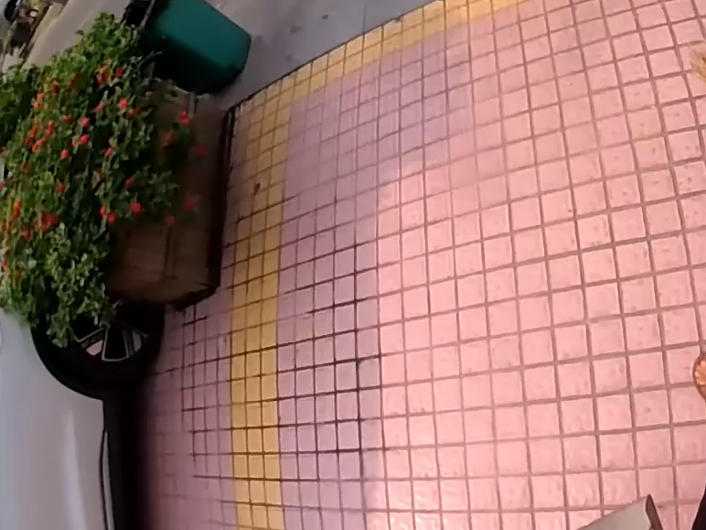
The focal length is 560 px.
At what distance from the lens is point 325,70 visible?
2.573 metres

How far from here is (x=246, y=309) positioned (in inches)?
96.43

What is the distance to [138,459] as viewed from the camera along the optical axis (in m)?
2.809

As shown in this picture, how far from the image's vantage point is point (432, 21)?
220.1 cm

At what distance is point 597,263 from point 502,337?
1.177ft

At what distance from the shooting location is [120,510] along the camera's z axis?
2.468 meters

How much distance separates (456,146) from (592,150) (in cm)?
49.7

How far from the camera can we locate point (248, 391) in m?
2.317

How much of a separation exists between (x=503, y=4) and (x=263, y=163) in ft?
4.196

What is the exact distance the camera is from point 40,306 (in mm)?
2066

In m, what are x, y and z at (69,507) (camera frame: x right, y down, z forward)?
(-1.415, 1.037, 2.249)

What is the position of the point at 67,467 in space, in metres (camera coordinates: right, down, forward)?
(-1.409, 0.862, 2.307)

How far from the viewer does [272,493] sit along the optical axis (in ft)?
6.979

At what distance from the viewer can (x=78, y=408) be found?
2377mm

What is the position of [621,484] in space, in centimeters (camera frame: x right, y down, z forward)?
(70.3, 58.4, 129.7)

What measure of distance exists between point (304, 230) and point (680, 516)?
173.6cm
